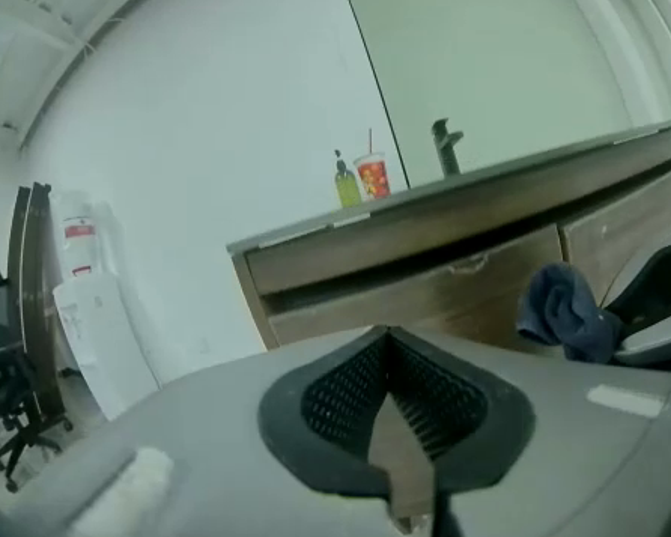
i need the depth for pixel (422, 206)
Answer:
21.8 centimeters
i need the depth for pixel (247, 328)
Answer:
97.8 centimeters
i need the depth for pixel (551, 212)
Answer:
19.4 centimeters
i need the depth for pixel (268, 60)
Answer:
67.7 centimeters
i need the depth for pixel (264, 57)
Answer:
67.6 centimeters
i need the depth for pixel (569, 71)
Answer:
47.2 centimeters
